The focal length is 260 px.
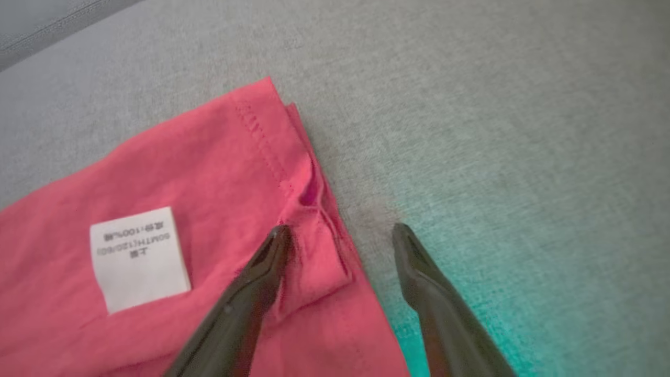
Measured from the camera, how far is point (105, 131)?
0.14 m

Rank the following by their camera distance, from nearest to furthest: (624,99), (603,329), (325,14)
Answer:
(603,329), (624,99), (325,14)

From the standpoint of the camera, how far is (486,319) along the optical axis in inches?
3.39

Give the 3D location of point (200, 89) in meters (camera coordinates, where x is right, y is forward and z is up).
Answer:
(-0.075, 0.144, 0.055)

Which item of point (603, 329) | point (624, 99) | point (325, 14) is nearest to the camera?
point (603, 329)

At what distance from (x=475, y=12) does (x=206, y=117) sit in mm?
151

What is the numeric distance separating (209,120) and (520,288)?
0.451 feet

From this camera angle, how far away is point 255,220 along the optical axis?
0.353 ft

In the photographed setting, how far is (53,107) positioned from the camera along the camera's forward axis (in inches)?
6.51

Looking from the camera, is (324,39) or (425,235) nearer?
(425,235)

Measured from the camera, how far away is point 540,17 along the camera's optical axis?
0.436ft

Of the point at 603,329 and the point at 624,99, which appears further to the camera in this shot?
the point at 624,99

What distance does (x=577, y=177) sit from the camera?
9.8 centimetres

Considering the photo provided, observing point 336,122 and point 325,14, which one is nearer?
point 336,122

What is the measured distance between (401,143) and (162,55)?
164mm

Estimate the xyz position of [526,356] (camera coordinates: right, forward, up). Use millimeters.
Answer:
(62, 82, -54)

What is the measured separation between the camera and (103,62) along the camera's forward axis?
0.576 ft

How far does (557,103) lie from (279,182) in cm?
12.5

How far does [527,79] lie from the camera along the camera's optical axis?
11.8 cm

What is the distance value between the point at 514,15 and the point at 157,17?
0.24 m

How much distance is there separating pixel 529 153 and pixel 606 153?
2.9cm

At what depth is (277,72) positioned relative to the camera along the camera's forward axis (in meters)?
0.14

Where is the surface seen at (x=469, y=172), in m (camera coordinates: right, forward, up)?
(0.054, 0.105, 0.007)
